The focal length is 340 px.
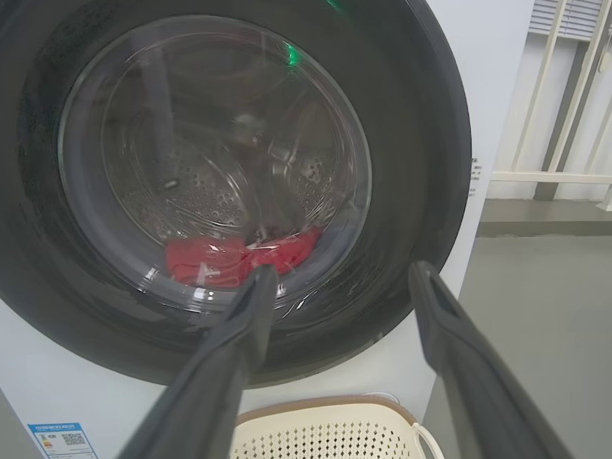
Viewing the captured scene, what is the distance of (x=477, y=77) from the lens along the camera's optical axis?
314 mm

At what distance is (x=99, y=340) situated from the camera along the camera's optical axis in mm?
381

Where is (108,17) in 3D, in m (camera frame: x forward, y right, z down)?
(0.261, -0.151, -0.162)

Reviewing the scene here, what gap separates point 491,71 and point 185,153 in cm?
33.8

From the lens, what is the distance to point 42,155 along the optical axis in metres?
0.318

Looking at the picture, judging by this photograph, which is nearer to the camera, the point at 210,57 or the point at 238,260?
the point at 210,57

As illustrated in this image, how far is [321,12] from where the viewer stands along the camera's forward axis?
0.257 metres

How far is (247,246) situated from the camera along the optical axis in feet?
1.487

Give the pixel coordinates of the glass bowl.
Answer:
(213, 161)

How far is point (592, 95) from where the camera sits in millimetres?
1098

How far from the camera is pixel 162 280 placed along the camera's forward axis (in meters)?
0.419

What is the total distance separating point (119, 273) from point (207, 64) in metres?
0.242

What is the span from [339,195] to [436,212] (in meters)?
0.115

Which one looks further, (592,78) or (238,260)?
(592,78)

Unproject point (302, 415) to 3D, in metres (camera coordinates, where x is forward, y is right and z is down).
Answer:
(0.492, -0.003, 0.265)

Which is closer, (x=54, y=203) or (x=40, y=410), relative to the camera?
(x=54, y=203)

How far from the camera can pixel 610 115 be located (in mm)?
1100

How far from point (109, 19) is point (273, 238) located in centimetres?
27.8
